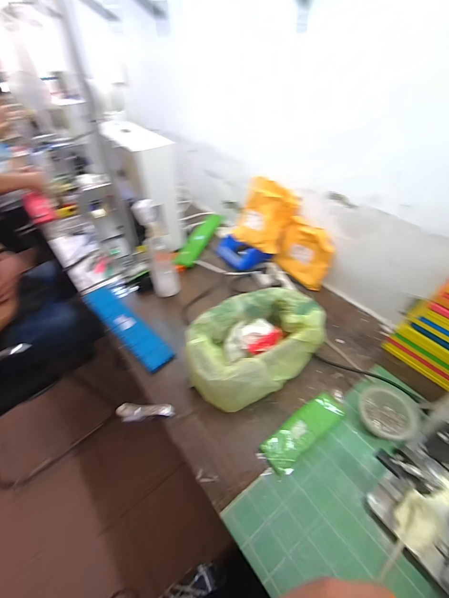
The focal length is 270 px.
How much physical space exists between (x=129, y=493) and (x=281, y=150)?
138.0cm

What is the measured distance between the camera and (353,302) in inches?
29.12

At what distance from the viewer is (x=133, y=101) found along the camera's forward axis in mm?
1279

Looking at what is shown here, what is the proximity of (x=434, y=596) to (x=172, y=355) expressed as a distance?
1.834 ft

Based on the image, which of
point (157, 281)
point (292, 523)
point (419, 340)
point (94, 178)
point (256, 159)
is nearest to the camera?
point (292, 523)

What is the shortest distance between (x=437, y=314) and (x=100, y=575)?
1254 mm

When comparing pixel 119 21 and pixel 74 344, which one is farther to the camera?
pixel 119 21

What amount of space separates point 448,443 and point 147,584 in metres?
1.135

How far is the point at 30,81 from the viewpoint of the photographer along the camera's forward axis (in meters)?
1.106

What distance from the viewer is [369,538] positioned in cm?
40.0

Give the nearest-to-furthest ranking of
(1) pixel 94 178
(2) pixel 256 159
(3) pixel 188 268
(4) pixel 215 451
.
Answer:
(4) pixel 215 451
(3) pixel 188 268
(2) pixel 256 159
(1) pixel 94 178

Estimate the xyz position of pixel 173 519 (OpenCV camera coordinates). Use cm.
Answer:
(-20.8, 89.8, 108.2)

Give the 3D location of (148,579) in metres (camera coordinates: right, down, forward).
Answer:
(-0.269, 0.999, 0.948)

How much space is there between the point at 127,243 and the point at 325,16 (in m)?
0.785

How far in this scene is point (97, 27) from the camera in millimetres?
1074

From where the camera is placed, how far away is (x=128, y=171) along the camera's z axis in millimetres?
738

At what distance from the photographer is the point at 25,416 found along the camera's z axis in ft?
3.668

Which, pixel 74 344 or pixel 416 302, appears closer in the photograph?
pixel 416 302

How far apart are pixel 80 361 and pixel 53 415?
0.545 metres

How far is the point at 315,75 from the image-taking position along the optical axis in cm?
72.7

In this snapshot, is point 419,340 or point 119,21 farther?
point 119,21

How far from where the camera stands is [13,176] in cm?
113.3

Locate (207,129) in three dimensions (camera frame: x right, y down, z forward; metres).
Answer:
(-0.066, -0.658, 1.033)
